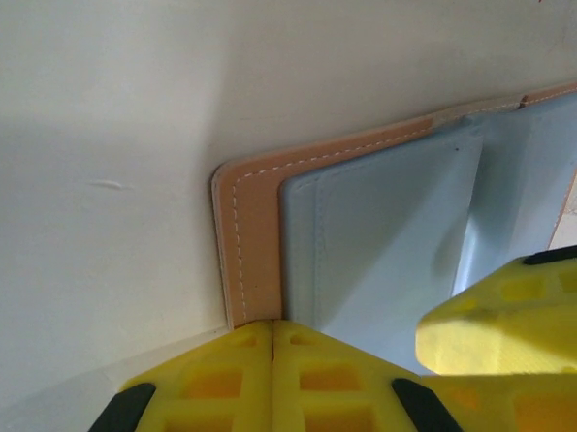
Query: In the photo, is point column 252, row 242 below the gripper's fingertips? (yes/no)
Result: No.
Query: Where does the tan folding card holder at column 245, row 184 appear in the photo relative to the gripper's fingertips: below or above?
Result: Above.
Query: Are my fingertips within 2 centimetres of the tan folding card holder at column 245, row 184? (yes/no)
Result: No.
